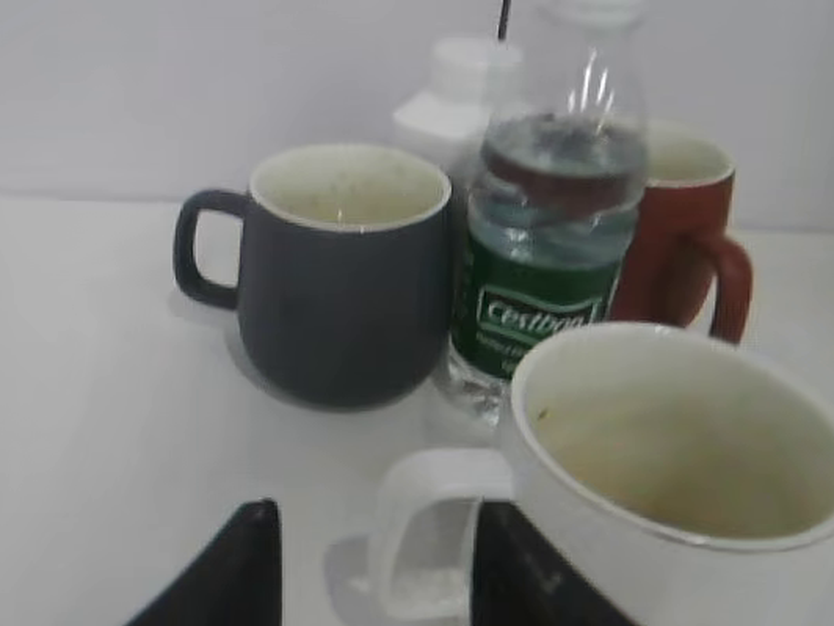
Advance the TCP 0.2 m along its approach direction: would it remain short of the white cup at (x=671, y=469)? Format: JSON
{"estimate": false}
right of the claw: the white cup at (x=671, y=469)? Format: JSON
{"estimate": true}
